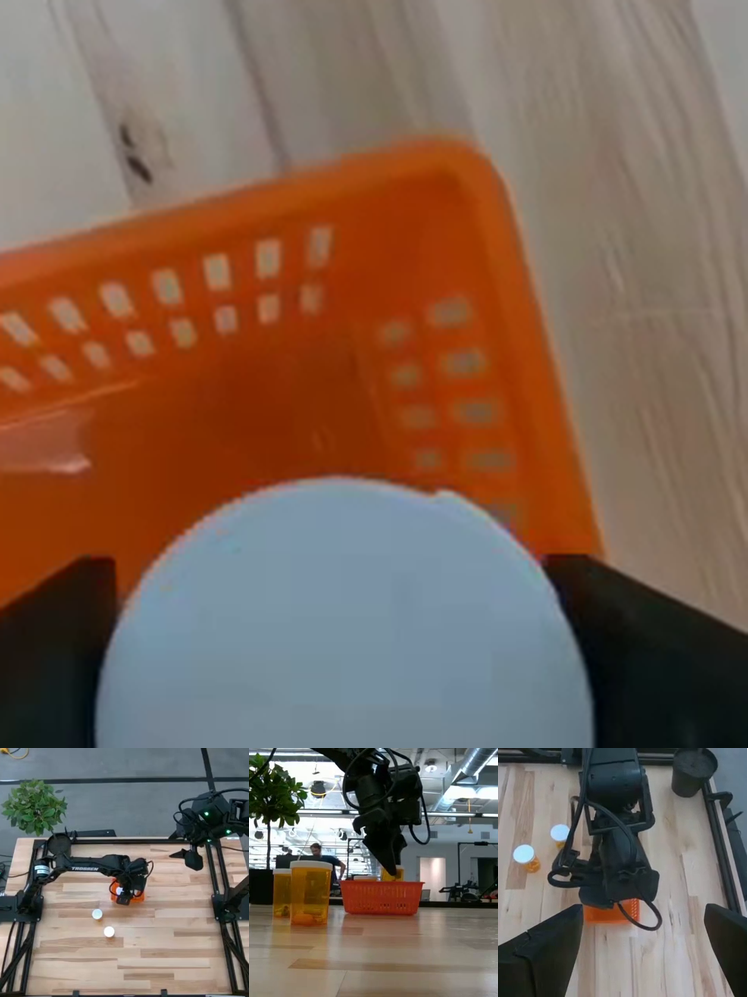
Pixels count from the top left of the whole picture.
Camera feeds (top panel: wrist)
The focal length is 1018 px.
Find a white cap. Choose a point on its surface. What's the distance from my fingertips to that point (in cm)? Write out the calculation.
Where the fingertips would meet: at (343, 603), depth ≈ 11.0 cm
White cap: at (343, 684), depth ≈ 7.8 cm
Ahead = object depth - fingertip depth = 7.8 - 11.0 = -3.2 cm
Right of the fingertips ≈ -0.3 cm
Down from the fingertips ≈ 0.1 cm
Distance = √(ahead² + right² + down²) = √((-3.2)² + (-0.3)² + 0.1²) = 3.2 cm
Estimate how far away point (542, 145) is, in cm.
17.7
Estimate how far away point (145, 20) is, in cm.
17.7
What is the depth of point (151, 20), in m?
0.177
